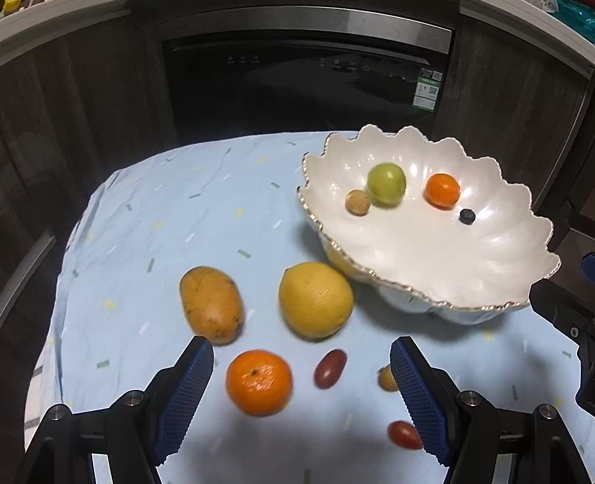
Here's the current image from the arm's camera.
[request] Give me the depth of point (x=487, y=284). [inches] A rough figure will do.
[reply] 10in
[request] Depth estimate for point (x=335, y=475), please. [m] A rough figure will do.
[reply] 0.15m
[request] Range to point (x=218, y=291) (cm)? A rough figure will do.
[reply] 22cm
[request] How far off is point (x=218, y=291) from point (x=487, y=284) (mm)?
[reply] 257mm
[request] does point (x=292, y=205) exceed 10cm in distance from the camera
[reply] yes
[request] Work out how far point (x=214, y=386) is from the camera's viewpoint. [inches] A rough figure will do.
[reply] 8in
